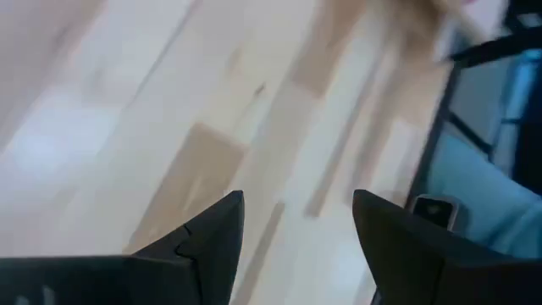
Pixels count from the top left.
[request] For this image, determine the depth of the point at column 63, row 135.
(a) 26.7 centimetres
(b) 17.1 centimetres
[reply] b
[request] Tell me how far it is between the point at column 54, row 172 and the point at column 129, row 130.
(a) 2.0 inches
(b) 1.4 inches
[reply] a
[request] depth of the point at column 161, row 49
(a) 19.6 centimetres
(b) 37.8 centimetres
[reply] a
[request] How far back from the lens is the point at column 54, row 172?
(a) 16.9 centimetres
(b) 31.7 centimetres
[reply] a
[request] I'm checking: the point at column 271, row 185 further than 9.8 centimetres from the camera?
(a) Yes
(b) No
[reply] a
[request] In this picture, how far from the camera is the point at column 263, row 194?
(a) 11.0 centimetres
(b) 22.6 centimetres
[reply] b
